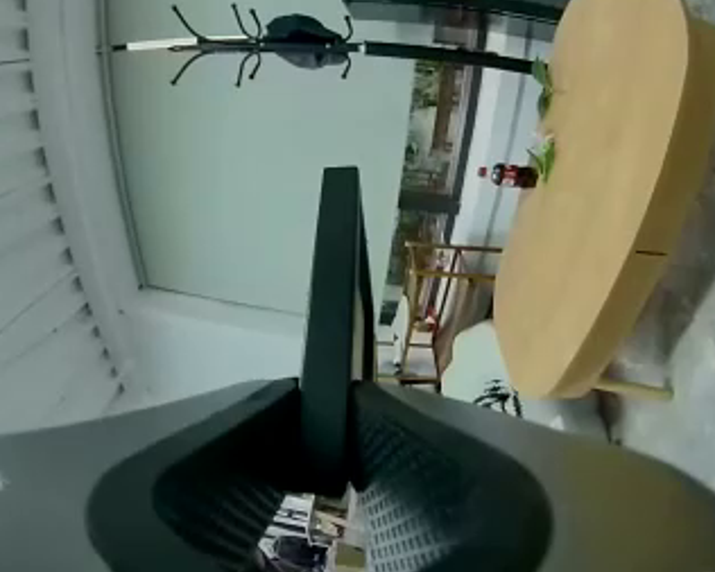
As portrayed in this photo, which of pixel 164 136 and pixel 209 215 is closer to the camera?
pixel 164 136

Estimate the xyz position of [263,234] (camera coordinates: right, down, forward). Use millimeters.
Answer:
(-569, -307, 1998)

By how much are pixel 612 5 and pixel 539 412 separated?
113.8 centimetres

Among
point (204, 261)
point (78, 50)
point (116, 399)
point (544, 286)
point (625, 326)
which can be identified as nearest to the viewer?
point (625, 326)

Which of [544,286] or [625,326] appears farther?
[544,286]

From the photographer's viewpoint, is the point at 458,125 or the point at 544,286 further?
the point at 458,125

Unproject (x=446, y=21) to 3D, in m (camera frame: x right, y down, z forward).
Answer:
(0.355, -0.964, 1.019)

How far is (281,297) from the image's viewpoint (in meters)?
2.271

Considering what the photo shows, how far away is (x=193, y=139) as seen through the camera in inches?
66.09

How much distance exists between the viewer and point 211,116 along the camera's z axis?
5.249ft

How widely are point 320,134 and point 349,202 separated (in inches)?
66.19

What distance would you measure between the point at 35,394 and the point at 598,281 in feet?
9.711

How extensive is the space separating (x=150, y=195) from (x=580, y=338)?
7.495ft

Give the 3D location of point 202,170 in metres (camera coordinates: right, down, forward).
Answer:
(-0.907, -0.655, 1.789)

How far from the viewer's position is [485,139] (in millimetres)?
1453

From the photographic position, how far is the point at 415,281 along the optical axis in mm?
1444

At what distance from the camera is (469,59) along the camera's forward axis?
98.7 cm

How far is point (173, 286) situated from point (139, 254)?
342 millimetres

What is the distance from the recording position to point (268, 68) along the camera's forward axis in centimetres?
144.3

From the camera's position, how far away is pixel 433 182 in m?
1.883

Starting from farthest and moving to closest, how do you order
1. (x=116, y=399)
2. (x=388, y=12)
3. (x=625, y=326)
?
(x=116, y=399)
(x=388, y=12)
(x=625, y=326)

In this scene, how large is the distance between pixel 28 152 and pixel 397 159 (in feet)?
7.144

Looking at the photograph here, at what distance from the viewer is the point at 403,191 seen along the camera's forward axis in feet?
6.036
